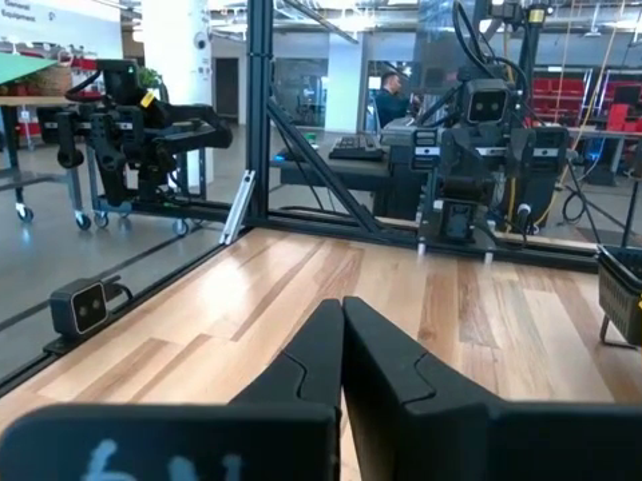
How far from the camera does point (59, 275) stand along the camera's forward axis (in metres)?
2.60

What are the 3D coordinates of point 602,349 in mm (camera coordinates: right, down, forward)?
(303, 118, 479)

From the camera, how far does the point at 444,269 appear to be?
2.237 ft

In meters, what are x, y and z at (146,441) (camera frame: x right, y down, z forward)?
(-0.014, 0.016, 0.034)

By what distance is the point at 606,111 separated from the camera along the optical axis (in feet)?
14.38

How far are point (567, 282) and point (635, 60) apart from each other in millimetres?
4725

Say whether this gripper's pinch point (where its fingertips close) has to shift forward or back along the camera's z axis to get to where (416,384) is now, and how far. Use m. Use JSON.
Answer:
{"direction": "back", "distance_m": 0.045}

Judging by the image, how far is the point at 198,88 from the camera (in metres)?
3.75

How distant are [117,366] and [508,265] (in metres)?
0.59

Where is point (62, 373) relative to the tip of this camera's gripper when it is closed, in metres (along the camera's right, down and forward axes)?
(-0.241, 0.103, 0.271)

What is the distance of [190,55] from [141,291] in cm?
359.6

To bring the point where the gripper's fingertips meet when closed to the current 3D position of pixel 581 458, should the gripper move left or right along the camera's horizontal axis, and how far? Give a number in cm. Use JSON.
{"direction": "right", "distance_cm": 1.7}

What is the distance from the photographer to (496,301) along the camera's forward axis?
58.2 cm

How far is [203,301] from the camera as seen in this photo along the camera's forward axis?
1.748ft

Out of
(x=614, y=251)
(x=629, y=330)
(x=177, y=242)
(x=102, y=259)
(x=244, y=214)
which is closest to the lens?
(x=629, y=330)

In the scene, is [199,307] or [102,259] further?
[102,259]

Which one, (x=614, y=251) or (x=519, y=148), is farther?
(x=519, y=148)

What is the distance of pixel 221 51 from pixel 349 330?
473.5 centimetres

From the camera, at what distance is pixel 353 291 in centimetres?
58.3

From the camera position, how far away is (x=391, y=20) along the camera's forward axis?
13.863ft

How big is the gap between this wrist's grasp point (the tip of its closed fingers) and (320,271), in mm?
534

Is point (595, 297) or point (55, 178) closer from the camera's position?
point (595, 297)

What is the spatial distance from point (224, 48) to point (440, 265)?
4263 mm

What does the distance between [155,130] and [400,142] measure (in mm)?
602

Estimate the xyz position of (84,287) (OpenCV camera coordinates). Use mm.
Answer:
(-240, 48, 426)

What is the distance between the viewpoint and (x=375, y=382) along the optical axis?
0.08 m

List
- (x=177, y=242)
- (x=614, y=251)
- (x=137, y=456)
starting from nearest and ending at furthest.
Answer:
(x=137, y=456) < (x=614, y=251) < (x=177, y=242)
